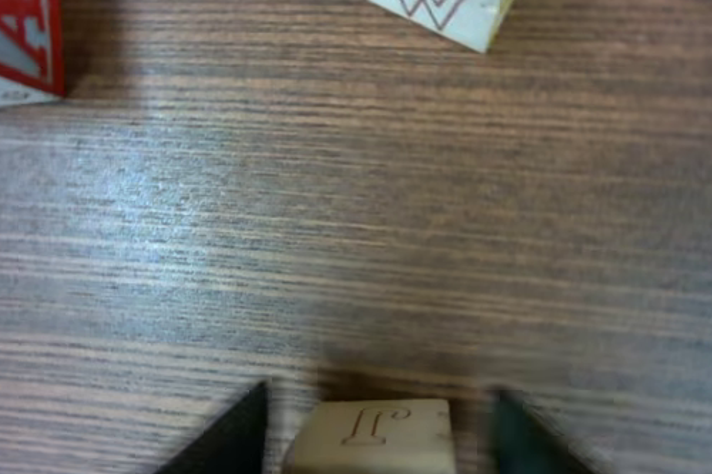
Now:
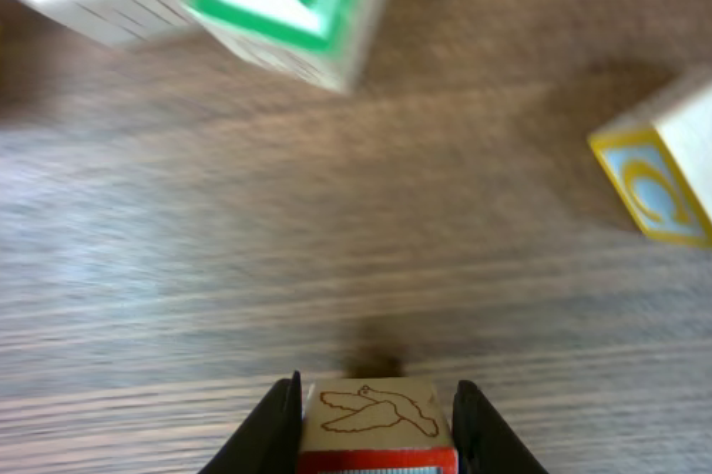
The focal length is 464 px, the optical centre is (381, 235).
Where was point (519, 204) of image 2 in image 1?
out of view
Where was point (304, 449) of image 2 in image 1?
on the gripper
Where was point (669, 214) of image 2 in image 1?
out of view
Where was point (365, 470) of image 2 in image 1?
moved
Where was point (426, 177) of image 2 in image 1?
out of view
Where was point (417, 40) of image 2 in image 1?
out of view
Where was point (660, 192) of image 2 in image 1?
out of view
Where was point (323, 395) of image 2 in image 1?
moved
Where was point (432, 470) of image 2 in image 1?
moved
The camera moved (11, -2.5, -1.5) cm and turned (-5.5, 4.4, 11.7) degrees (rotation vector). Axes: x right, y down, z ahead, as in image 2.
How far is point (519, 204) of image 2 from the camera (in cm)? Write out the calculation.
In image 1: out of view, so can't triangulate
Estimated depth ≈ 11.9 cm
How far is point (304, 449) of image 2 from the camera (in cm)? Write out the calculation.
In image 1: it moves with the camera, so can't triangulate
Estimated depth ≈ 7.9 cm
